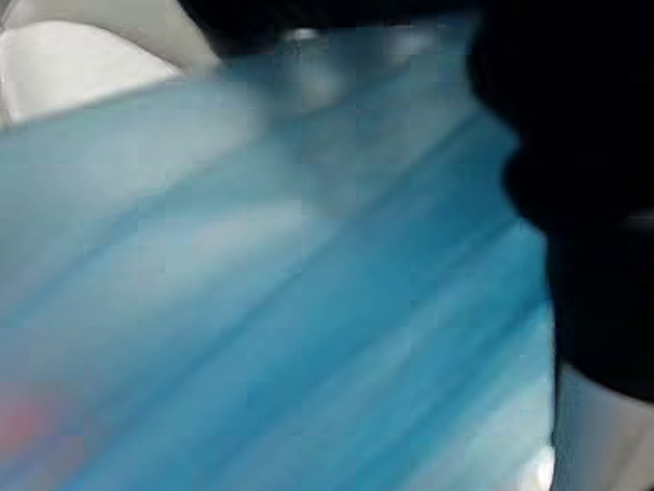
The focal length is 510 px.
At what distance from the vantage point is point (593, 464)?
0.06m

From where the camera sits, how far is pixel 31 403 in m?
0.15

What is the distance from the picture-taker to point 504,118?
0.06 m

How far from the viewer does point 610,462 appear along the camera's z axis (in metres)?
0.06

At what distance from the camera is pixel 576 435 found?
6.3cm

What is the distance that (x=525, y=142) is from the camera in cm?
6.1

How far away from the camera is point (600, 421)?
59 millimetres

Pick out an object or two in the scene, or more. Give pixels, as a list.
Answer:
- blue film (208, 369)

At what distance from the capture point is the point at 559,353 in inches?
2.49
